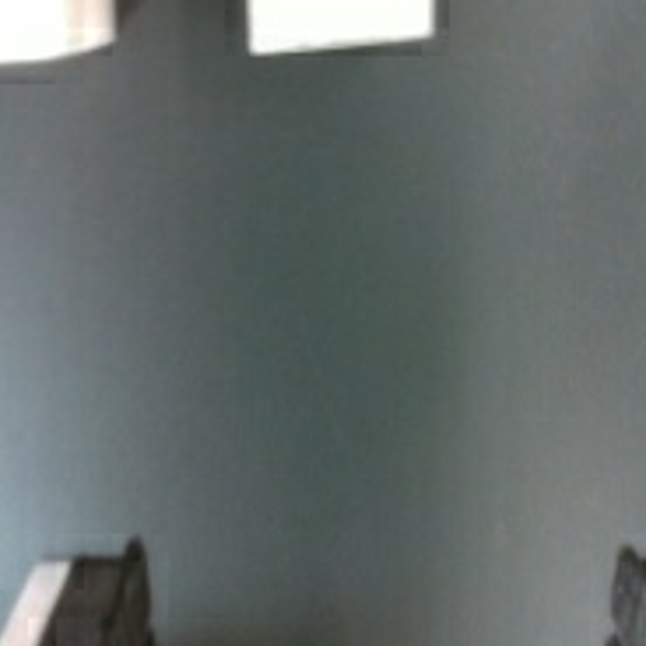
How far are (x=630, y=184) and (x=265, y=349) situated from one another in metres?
0.091

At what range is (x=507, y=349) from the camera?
0.449ft

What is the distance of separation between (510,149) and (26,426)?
11.9 centimetres

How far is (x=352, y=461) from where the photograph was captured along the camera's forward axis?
0.139m

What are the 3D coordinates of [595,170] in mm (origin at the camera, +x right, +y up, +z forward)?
(65, 21, 131)

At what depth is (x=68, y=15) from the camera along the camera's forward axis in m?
0.104

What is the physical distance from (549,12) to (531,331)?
43 millimetres

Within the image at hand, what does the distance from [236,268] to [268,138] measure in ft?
0.061

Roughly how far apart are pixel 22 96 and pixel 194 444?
0.057 m

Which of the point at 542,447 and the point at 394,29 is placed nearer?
the point at 394,29

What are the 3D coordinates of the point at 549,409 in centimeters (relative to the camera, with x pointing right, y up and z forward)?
(5.8, -1.2, 14.0)

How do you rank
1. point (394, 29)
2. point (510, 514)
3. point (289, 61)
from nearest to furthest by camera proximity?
1. point (394, 29)
2. point (289, 61)
3. point (510, 514)

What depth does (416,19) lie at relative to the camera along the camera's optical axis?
9.3cm

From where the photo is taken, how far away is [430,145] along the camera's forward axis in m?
0.128

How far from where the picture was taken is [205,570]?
142mm

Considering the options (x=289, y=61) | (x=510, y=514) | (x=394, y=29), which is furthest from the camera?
(x=510, y=514)

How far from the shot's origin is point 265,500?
140mm

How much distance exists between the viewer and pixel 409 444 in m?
0.140

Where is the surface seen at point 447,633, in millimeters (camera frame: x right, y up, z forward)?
(34, -47, 150)

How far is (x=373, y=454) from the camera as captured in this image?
139mm

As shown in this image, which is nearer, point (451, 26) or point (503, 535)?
point (451, 26)

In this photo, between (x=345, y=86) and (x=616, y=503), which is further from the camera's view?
(x=616, y=503)

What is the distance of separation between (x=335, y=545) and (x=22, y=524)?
0.076 meters
